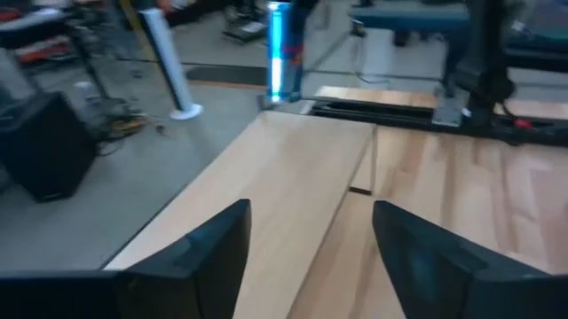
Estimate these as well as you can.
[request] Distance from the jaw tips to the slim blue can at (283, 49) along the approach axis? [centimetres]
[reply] 31.2 centimetres.
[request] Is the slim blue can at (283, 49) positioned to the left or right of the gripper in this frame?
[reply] Left.
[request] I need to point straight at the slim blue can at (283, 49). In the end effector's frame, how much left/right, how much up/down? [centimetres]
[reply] Left 1.5 centimetres, then up 6.7 centimetres.
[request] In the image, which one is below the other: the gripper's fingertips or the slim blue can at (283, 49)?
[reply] The gripper's fingertips.
